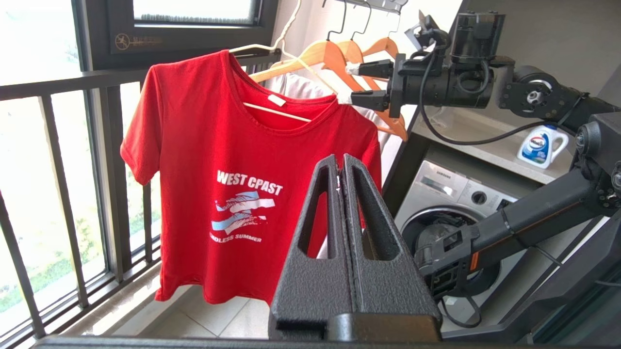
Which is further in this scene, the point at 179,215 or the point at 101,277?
the point at 101,277

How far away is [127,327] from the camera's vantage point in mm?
1185

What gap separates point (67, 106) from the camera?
32.61 inches

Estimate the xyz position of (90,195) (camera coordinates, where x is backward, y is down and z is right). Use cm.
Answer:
(-100.8, 4.9, -69.9)

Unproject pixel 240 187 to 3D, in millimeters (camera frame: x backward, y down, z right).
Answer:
(-681, 17, -147)

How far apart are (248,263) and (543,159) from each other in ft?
4.706

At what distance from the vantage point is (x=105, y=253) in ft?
3.854

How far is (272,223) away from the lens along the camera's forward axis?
740 millimetres

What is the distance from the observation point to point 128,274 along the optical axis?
1241 mm

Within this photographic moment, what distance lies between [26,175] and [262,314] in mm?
1172

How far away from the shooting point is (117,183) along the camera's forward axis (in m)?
1.047

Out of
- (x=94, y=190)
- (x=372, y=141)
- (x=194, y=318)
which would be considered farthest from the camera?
(x=194, y=318)

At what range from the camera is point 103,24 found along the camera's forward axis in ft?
2.671

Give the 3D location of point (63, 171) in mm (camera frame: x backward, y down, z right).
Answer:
(-842, -22, -656)

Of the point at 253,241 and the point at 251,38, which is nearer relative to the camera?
the point at 253,241

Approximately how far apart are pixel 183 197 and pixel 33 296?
0.632 meters

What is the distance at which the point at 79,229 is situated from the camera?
3.357 feet

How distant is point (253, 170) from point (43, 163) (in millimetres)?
589

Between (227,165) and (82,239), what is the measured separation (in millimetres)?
745

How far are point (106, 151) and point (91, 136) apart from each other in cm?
5.6

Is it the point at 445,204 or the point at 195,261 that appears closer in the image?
the point at 195,261

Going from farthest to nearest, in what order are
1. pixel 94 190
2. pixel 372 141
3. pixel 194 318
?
pixel 194 318 → pixel 94 190 → pixel 372 141

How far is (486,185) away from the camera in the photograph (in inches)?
55.78
